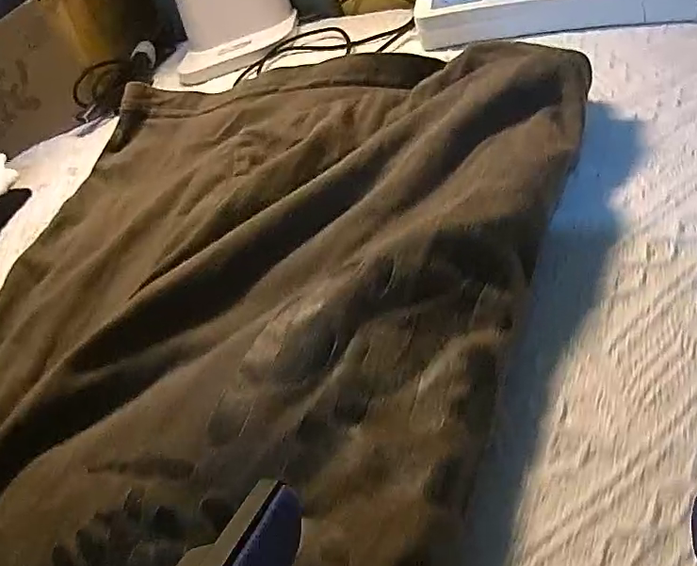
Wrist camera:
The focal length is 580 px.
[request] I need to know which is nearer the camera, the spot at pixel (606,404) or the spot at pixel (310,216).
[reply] spot at pixel (606,404)
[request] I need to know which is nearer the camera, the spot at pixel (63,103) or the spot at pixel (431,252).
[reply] spot at pixel (431,252)
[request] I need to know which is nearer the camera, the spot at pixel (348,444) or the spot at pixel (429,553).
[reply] spot at pixel (429,553)
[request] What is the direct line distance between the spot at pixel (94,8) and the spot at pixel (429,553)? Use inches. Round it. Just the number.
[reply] 20
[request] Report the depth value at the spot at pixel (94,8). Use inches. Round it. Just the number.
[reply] 18
